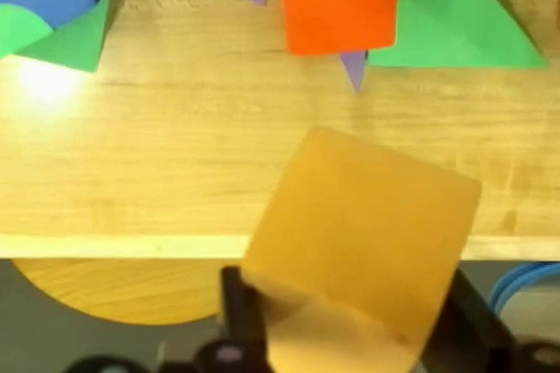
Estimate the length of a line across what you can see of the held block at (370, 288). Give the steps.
Actual span ≈ 3.8 cm
Opposite edges: (250, 241), (438, 316)
Apparent span = sqrt((438 - 250)^2 + (316 - 241)^2) = 202 px
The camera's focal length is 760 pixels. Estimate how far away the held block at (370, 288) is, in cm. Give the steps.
Distance = focal length * actual span / apparent span = 760 * 3.8 / 202 = 14.3 cm
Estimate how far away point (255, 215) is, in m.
0.416
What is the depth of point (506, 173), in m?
0.380
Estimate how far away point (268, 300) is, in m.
0.152
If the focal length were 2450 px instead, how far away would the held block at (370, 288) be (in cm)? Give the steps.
Distance = focal length * actual span / apparent span = 2450 * 3.8 / 202 = 46.1 cm
